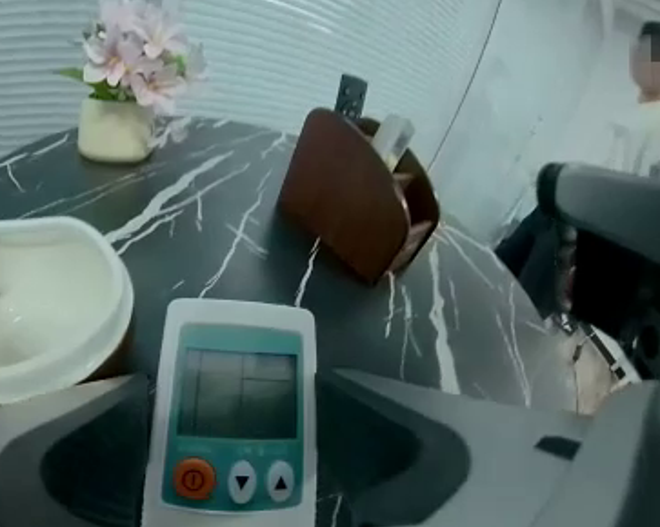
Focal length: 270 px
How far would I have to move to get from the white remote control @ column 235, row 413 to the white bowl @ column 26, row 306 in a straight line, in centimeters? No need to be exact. I'd say 14 centimeters.
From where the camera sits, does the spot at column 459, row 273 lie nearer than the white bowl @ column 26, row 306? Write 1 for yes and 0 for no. 0
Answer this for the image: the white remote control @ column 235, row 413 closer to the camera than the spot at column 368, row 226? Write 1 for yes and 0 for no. 1
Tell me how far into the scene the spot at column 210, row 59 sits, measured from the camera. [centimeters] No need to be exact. Approximately 46 centimeters.
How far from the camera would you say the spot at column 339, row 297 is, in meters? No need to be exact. The depth is 0.25 meters.
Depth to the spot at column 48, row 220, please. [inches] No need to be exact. Somewhere near 3 inches.
